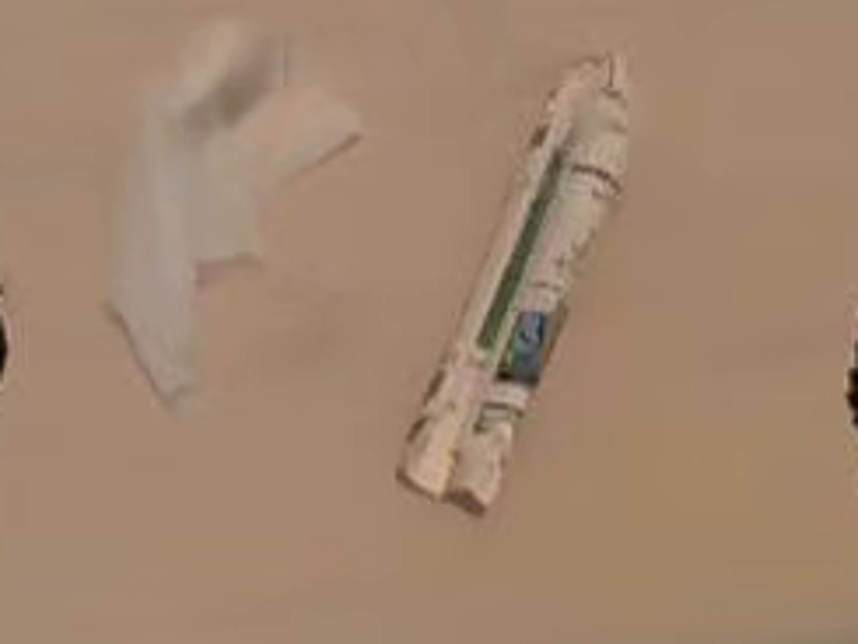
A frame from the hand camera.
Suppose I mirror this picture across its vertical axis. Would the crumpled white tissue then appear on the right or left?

right

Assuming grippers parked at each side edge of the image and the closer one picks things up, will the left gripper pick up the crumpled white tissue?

yes

